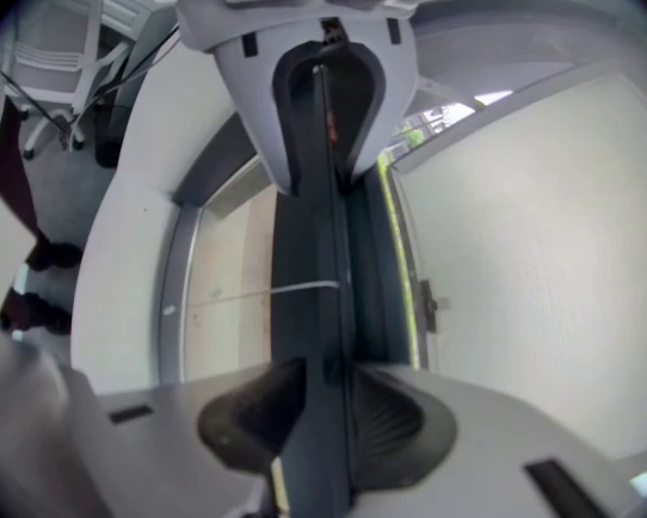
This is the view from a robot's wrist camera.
<question>Estimate how far the spot at 437,229 lies from the spot at 475,319 in the physical scene.</question>
<answer>~216 mm</answer>
<question>Would you say the spot at 364,254 lies more than 260 mm from where the camera is? (yes/no)</question>
<answer>no</answer>
<question>Which is at a greater distance from the camera, the spot at 196,353 or the spot at 475,319?</question>
<answer>the spot at 196,353</answer>
<question>Depth ordering question: the spot at 281,381 in front of the spot at 437,229 relative to the camera? (yes/no)</question>
<answer>yes</answer>
<question>Which is at less depth: the spot at 166,341 or the spot at 386,277?</question>
<answer>the spot at 386,277</answer>
